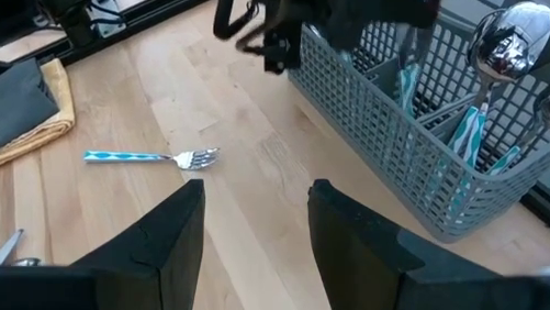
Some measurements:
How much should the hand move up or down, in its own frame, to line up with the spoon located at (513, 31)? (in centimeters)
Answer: Go 3.5 cm up.
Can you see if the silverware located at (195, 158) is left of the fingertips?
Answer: yes
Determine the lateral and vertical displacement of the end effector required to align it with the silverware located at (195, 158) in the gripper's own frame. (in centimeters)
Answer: Go 4.9 cm left and 14.9 cm down.
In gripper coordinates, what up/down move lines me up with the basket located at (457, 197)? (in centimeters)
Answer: Go 9.8 cm down.
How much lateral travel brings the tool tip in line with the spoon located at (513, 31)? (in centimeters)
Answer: My estimate is 19.7 cm right.
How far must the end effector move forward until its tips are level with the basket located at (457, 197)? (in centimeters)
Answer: 15.9 cm ahead.
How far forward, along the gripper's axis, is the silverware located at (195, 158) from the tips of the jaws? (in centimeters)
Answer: The silverware located at (195, 158): 34.4 cm.
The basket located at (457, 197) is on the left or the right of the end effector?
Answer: Right, no doubt.
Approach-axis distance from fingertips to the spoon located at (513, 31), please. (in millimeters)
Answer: 165 mm ahead.
